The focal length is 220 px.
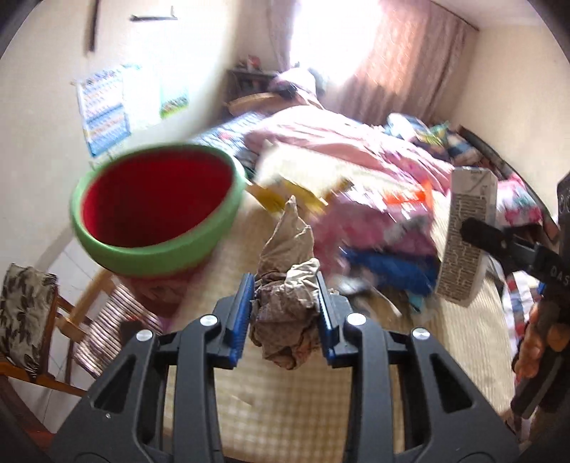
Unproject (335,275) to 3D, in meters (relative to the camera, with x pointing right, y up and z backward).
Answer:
(0.054, -0.055, -0.224)

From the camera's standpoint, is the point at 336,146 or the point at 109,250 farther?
the point at 336,146

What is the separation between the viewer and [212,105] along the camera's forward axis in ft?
7.568

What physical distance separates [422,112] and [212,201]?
2924 millimetres

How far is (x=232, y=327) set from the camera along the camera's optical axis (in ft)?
0.243

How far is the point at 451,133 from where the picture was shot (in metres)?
1.629

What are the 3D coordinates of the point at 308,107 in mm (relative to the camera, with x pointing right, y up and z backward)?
(180, 853, -1440)

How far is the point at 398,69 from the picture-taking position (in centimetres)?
193.0

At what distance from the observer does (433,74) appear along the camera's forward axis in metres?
1.737

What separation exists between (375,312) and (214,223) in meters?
0.197

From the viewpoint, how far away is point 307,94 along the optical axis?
5.475 ft

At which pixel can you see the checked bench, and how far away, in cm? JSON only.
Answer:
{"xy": [285, 402], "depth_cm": 14.1}

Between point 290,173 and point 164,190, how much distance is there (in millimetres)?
232

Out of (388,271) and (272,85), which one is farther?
(272,85)

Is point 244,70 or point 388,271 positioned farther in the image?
point 244,70

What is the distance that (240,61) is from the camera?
7.765ft

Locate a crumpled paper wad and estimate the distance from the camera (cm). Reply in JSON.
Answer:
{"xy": [286, 306], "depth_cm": 9.2}

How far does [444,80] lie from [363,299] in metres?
3.031

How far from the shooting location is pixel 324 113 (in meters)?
1.363
